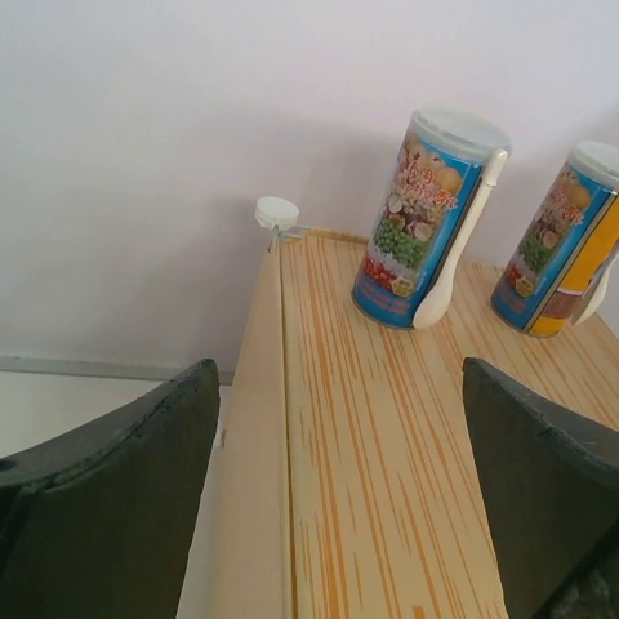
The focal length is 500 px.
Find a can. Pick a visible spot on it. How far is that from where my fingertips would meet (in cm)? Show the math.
Where the fingertips would meet: at (339, 373), depth ≈ 14.9 cm
Can: at (448, 147), depth ≈ 28.9 cm
Forward = object depth − fingertip depth = 28.9 − 14.9 = 14.0 cm
Right of the fingertips ≈ 6.1 cm
Down from the fingertips ≈ -11.2 cm
Total distance = √(forward² + right² + down²) = √(14.0² + 6.1² + (-11.2)²) = 18.9 cm
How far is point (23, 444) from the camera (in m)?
0.519
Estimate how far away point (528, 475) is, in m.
0.097
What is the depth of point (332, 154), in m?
0.514
